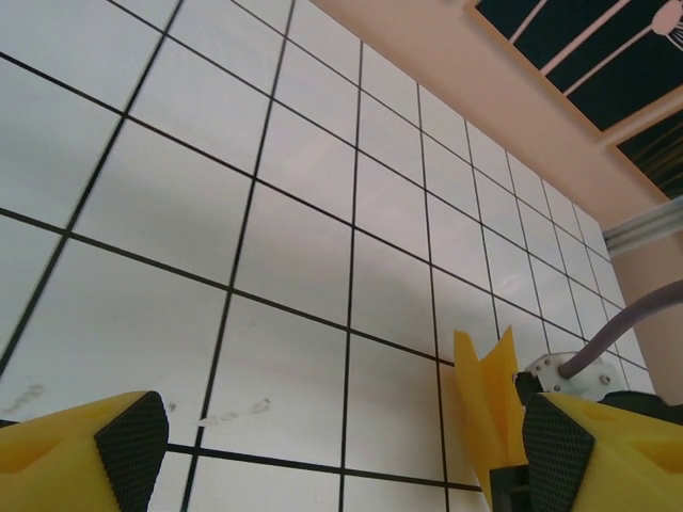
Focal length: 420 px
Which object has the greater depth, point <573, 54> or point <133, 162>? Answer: Point <573, 54>
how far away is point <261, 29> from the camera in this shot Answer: About 42.0 centimetres
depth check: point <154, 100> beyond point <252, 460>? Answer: Yes
